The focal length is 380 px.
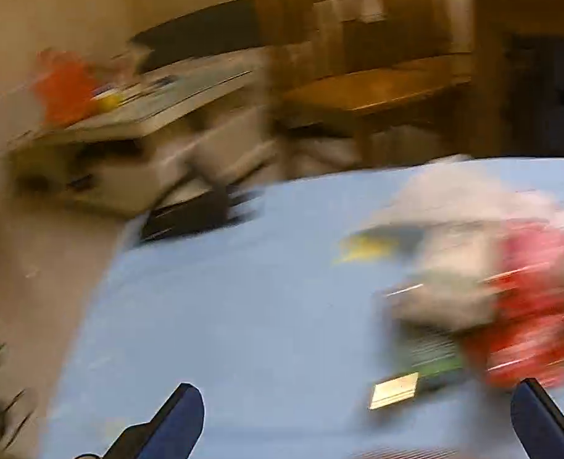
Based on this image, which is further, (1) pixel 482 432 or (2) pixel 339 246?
(2) pixel 339 246

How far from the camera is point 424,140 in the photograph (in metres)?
1.608

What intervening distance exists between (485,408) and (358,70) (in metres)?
1.226

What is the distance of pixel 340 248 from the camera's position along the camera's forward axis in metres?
0.340

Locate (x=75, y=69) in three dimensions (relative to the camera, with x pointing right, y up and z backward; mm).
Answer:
(-1078, 829, -1601)

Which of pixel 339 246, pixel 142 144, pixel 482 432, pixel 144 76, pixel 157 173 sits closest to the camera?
pixel 482 432

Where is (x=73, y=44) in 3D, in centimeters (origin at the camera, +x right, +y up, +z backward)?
(-195.7, 170.5, -277.5)

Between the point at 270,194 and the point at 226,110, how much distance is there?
3.947 ft

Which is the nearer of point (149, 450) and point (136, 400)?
point (149, 450)

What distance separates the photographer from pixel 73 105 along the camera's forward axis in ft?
5.162

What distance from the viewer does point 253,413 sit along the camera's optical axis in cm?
21.8

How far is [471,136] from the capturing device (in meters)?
0.857

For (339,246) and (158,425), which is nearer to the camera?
(158,425)

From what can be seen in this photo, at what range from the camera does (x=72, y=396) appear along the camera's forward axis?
258 millimetres

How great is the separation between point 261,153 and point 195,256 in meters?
1.332

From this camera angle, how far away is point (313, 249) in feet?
1.138

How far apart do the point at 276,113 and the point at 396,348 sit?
99.3 cm

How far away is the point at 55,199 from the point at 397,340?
2536 mm

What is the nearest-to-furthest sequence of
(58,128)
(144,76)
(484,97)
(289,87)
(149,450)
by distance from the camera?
(149,450), (484,97), (289,87), (58,128), (144,76)

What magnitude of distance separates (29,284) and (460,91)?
1.774 meters

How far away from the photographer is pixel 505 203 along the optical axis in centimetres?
29.4

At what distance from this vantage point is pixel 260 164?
168.2 cm

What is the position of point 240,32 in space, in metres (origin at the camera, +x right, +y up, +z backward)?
(-0.346, 1.400, -2.436)
